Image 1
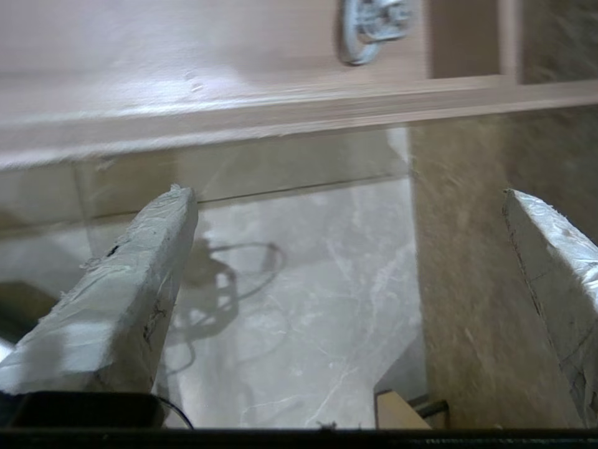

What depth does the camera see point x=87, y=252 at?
62.7 centimetres
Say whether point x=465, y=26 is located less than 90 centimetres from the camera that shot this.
Yes
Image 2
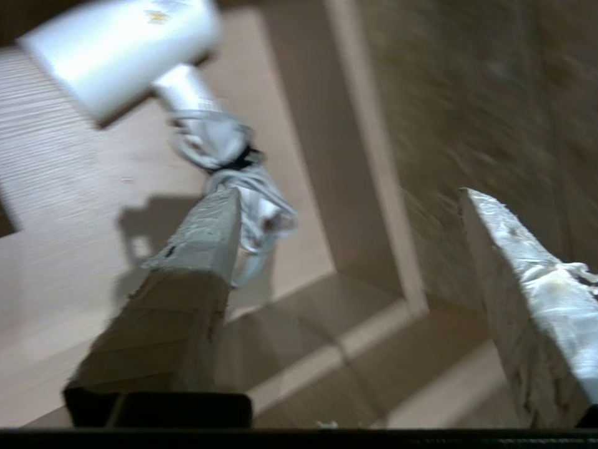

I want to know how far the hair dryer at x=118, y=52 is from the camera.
27.2 centimetres
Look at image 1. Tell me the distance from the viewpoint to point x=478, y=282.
63.1 centimetres
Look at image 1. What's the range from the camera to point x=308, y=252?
72.1 centimetres
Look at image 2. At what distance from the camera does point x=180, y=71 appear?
31.5 centimetres
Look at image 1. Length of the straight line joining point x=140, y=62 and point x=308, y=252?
42.6 centimetres
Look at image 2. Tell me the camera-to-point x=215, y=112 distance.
33.4 centimetres
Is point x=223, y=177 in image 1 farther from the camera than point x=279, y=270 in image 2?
Yes
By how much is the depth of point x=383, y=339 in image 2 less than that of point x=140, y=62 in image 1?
6.7 centimetres
